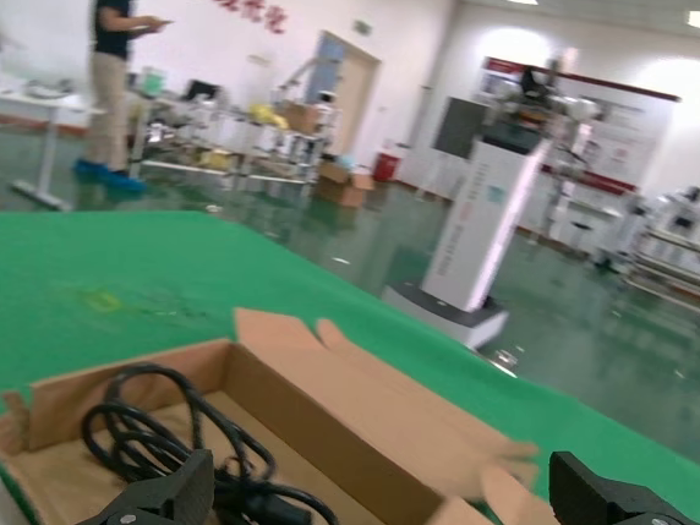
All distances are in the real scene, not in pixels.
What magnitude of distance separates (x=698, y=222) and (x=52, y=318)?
22.122ft

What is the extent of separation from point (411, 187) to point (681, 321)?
11.927 feet

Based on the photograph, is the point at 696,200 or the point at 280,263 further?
the point at 696,200

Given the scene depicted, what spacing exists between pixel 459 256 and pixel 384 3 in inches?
203.42

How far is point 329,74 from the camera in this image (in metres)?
6.175

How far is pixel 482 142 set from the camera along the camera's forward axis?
2340 mm

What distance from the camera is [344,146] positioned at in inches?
261.75

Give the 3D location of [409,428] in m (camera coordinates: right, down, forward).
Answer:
(0.054, 0.150, 0.433)

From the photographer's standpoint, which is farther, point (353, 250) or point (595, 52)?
point (595, 52)

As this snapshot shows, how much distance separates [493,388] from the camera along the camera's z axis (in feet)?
2.096

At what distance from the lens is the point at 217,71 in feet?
16.618

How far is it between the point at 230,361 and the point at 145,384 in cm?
8.7

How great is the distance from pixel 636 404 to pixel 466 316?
127.4cm

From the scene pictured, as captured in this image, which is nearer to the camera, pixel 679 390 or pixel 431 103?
pixel 679 390

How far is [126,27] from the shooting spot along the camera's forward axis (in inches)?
130.27

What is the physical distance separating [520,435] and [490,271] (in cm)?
201.6

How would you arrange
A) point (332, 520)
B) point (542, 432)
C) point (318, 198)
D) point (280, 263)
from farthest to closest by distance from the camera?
point (318, 198), point (280, 263), point (542, 432), point (332, 520)

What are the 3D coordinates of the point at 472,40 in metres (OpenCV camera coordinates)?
(1.764, -3.178, 6.861)

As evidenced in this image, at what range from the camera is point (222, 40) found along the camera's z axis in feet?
16.322

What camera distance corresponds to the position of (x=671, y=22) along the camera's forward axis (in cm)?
567.9

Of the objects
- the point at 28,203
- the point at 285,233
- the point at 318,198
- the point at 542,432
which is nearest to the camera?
the point at 542,432

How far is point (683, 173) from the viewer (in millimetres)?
5780

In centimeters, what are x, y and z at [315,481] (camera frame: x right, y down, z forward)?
(-2.8, 17.8, 38.8)
